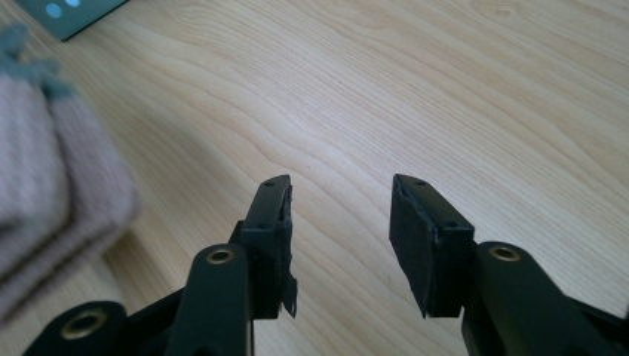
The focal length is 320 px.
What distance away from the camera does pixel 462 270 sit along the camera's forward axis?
0.235ft

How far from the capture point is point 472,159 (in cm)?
18.4

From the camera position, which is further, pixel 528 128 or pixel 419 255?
pixel 528 128

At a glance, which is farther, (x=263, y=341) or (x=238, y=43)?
(x=238, y=43)

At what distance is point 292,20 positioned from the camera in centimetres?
24.2

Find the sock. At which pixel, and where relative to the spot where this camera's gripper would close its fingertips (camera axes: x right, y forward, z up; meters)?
(45, 171), offset (-0.095, -0.010, 0.009)

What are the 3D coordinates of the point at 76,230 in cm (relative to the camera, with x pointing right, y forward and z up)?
(-8.4, 11.3, -1.9)

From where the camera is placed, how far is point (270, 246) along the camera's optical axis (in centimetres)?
7.1

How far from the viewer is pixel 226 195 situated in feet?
0.615

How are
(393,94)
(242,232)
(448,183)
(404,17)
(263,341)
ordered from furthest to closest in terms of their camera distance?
(404,17), (393,94), (448,183), (263,341), (242,232)

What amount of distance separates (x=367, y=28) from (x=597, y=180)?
168 mm

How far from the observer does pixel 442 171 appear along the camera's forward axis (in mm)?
182

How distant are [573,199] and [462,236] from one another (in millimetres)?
145

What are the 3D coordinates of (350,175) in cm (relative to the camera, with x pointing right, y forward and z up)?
(2.1, 18.6, 0.1)

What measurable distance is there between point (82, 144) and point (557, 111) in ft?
0.797

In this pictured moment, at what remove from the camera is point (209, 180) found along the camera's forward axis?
0.631 ft

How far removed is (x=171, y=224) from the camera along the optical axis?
0.183 metres

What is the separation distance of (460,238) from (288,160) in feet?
0.441
